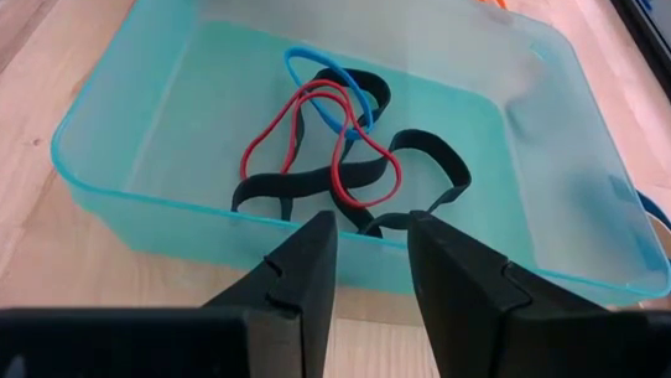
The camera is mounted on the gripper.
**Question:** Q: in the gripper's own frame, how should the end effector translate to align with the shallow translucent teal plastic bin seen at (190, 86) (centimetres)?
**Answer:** 9.4 centimeters left; 1.2 centimeters up

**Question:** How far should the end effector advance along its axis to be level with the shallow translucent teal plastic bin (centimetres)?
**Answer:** 14.1 centimeters

